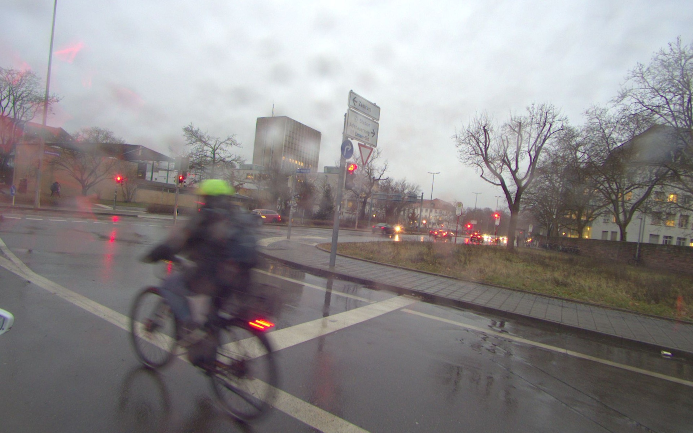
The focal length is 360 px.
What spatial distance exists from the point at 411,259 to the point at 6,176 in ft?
42.2

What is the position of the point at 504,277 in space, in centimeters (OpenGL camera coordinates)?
(518, -163, -1181)

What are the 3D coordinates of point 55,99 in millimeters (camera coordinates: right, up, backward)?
(-8658, 3599, -10526)

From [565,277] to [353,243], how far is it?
9637 mm

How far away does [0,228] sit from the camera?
1003 cm

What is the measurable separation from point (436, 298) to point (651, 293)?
8415mm

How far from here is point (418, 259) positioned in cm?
1356

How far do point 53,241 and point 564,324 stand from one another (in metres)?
13.8

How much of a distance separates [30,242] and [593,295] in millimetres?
16373

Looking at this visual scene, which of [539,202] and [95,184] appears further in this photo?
[539,202]

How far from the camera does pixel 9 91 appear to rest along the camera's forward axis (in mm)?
12048

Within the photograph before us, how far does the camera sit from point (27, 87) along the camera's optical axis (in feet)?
40.6

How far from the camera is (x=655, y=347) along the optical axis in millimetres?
6357

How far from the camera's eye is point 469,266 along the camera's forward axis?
12702 mm

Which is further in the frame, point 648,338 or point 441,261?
point 441,261

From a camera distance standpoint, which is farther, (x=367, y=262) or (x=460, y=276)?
(x=367, y=262)

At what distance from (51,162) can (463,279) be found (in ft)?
42.6

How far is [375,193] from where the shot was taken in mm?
73341

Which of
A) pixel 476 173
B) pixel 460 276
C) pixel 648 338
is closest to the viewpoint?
pixel 648 338

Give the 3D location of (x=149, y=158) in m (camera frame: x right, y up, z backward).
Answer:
(-43.10, 14.14, -77.38)

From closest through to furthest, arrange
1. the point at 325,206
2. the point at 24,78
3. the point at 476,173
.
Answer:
the point at 24,78
the point at 476,173
the point at 325,206

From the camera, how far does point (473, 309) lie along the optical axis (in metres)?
7.95

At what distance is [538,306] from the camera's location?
27.6 ft
